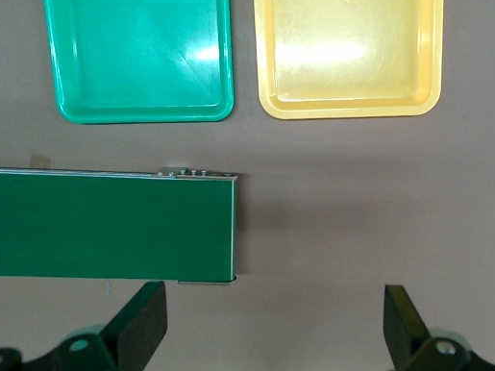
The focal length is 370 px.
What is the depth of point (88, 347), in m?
0.105
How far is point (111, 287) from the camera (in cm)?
60.0
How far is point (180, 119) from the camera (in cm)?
54.0
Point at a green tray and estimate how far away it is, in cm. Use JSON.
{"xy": [137, 7], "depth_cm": 53.1}
